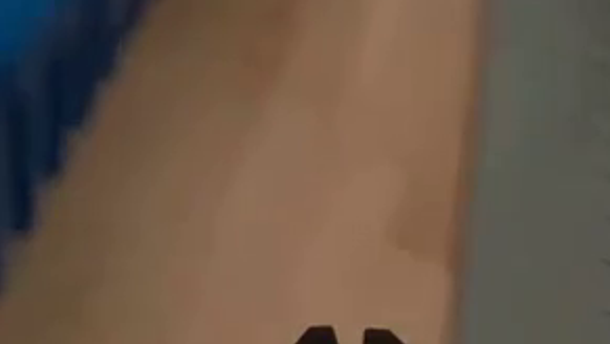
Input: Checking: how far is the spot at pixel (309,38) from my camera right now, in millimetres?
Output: 444 mm.
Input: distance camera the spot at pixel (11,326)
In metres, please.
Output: 0.297 m.
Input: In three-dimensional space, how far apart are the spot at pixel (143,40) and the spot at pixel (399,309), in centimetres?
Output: 21.3 cm.
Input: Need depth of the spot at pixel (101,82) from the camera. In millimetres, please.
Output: 366 mm.
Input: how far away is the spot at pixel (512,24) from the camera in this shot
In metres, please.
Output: 0.510 m.
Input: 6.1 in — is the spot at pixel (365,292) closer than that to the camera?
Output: Nope.
